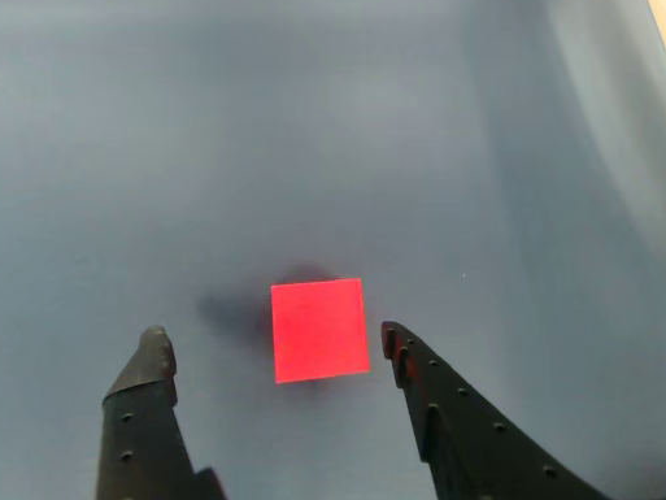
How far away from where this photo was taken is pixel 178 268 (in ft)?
0.51

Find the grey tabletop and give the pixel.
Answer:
[310,103]

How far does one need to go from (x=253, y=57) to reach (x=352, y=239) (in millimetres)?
115

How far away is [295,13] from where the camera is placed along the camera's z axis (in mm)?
176

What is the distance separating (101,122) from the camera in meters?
0.15

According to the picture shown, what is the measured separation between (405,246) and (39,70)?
0.21 m

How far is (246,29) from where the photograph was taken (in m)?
0.17

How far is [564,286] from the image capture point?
0.19m

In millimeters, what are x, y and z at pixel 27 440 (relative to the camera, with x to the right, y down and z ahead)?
(-132, 83, 138)

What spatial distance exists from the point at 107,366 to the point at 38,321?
3.8cm

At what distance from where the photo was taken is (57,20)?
0.16 m

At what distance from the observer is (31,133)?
149 millimetres

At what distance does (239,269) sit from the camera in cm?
16.0

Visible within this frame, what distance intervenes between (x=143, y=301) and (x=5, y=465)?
8.6cm

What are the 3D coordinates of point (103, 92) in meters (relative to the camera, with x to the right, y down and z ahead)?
(-0.119, -0.081, 0.157)
